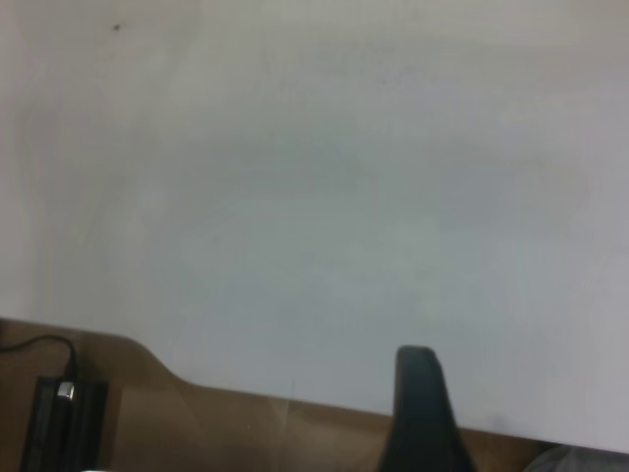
Which is more close to camera, the spot at pixel (247, 44) or the spot at pixel (136, 441)? Answer in a sentence.
Of the spot at pixel (247, 44) and the spot at pixel (136, 441), the lower depth value goes to the spot at pixel (247, 44).
Work out how far the spot at pixel (305, 147) is from the camera's viewpoint. Report lengths in cm. Answer in a sentence.
Along the camera's viewing axis, the spot at pixel (305, 147) is 44.8 cm out.
Using depth, how far is the spot at pixel (52, 300) from the spot at pixel (305, 147) (cm)? Answer in a sentence.
The distance of the spot at pixel (52, 300) from the spot at pixel (305, 147) is about 21.3 cm.
Range to the spot at pixel (52, 300) (cm)? Answer in a sentence.
Seen from the camera, the spot at pixel (52, 300) lies at a depth of 42.9 cm.
Could you estimate how far the spot at pixel (494, 132) is from the camera (cm)? Answer in a sentence.
The spot at pixel (494, 132) is at a depth of 44.1 cm.
